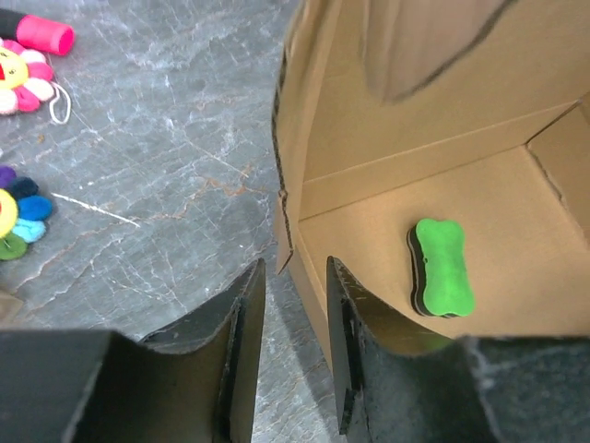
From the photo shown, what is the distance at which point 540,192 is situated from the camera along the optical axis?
323mm

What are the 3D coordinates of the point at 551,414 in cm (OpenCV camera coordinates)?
(2.1, 1.6, 3.0)

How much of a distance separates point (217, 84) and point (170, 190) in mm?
106

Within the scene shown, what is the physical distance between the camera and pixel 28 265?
9.54 inches

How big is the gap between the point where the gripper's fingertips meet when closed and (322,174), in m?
0.082

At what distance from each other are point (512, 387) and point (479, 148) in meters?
0.294

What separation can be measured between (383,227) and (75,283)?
0.227m

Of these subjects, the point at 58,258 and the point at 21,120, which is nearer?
the point at 58,258

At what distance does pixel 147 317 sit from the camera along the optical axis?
0.243 meters

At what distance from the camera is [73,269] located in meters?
0.246

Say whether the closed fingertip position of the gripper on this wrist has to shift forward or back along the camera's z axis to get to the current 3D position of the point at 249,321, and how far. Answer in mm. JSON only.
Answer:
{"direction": "back", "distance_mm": 59}

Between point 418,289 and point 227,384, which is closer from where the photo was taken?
point 227,384

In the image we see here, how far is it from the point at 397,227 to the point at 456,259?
0.164ft

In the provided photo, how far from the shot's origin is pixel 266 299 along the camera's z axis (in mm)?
258

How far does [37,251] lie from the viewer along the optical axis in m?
0.246

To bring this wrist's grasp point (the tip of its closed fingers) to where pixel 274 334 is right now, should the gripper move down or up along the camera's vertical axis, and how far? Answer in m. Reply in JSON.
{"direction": "down", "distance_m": 0.059}

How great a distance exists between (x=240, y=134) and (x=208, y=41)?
0.101 m

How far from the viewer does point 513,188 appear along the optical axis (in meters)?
0.320

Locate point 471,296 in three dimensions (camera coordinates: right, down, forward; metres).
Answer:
(0.123, 0.053, 0.258)

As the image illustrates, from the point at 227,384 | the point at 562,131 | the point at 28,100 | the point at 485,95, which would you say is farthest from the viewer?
the point at 562,131

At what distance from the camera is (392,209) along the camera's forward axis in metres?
0.293

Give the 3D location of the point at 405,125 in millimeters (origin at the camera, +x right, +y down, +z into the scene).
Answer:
(57, -53, 197)

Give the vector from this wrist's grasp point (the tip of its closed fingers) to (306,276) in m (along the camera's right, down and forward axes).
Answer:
(0.005, 0.014, 0.069)

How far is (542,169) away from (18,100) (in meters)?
0.440

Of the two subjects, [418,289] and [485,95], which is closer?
[485,95]

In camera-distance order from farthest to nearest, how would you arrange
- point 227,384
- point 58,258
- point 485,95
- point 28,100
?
point 28,100, point 58,258, point 485,95, point 227,384

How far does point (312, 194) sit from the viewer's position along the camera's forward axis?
0.781ft
